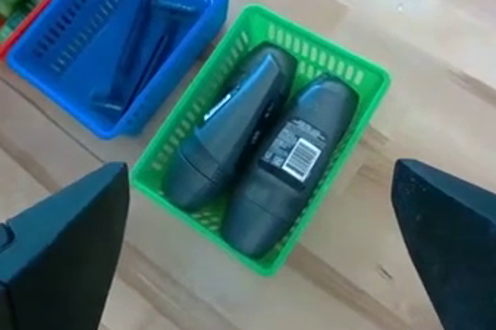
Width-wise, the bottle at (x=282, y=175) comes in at 0.042 metres.
